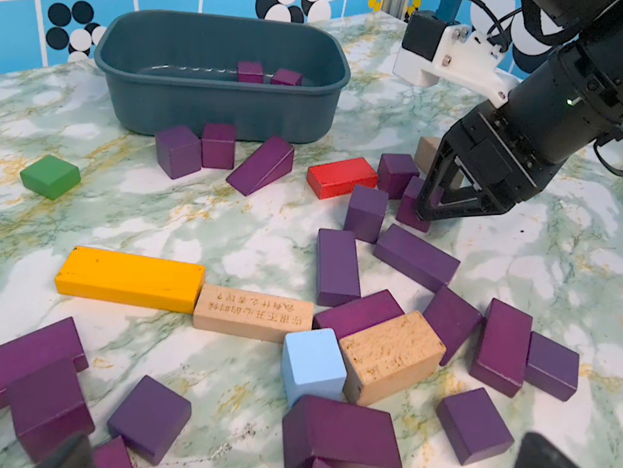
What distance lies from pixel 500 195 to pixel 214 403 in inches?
8.70

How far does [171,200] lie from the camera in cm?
36.1

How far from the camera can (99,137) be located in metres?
0.405

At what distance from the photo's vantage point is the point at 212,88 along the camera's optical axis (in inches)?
14.66

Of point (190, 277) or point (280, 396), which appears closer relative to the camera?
point (280, 396)

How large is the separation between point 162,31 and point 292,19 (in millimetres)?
296

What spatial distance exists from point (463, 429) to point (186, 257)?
0.210 m

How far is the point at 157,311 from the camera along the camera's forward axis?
284 mm

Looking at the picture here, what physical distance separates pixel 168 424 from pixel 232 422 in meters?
0.036

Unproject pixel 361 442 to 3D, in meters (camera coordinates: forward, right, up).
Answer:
(0.234, 0.026, -0.103)

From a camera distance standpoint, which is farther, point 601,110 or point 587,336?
point 587,336

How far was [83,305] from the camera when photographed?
0.912 feet

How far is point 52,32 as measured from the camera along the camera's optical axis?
0.480 metres

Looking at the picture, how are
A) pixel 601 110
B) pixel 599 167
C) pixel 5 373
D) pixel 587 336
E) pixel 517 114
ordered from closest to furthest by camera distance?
1. pixel 5 373
2. pixel 601 110
3. pixel 517 114
4. pixel 587 336
5. pixel 599 167

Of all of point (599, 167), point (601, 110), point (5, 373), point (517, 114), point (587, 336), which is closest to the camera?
point (5, 373)

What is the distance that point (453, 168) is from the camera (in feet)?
1.055

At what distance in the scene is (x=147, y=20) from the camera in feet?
1.531

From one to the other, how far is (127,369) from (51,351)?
42mm

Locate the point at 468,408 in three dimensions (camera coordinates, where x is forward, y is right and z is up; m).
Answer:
(0.256, 0.090, -0.093)

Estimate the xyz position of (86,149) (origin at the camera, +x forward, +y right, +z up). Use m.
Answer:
(0.390, -0.210, 0.075)

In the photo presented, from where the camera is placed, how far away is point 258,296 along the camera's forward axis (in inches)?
11.32

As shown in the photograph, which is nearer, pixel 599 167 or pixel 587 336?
pixel 587 336

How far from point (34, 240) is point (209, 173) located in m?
0.149
